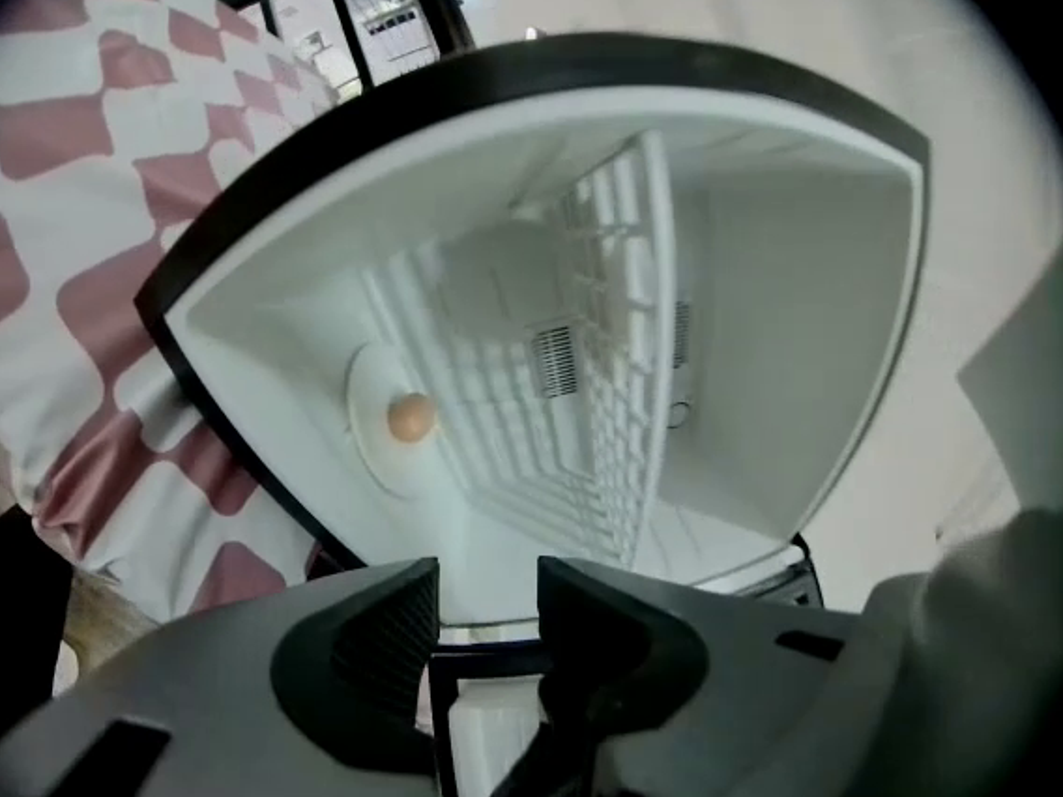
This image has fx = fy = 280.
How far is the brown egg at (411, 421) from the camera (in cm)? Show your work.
Actual size ≈ 4.9 cm
Opposite edges: (411, 393), (411, 444)
Apparent size = 444 - 393 = 51 px
Distance from the camera = focal length * actual size / apparent size = 280 * 4.9 / 51 = 26.9 cm
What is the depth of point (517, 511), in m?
0.386
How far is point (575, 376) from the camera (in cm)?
33.4
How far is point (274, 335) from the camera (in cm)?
14.1
